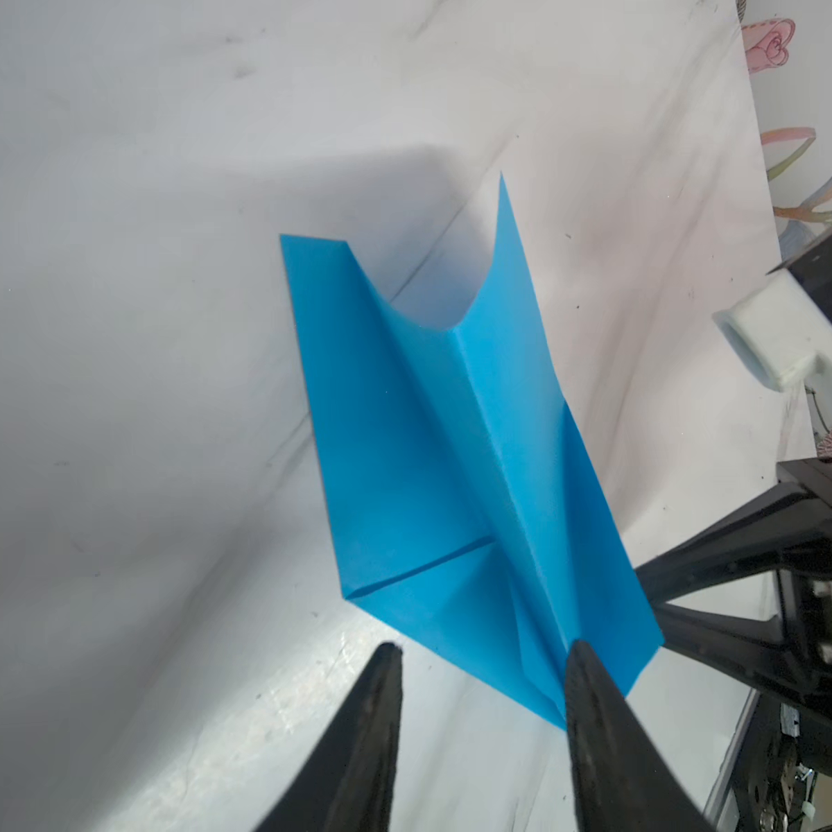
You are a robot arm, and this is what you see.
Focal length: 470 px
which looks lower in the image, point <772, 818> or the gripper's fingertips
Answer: Point <772, 818>.
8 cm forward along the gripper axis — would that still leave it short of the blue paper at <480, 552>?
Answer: Nope.
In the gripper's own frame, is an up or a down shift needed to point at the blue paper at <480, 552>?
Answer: Down.
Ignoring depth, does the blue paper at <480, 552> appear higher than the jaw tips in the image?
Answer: Yep.
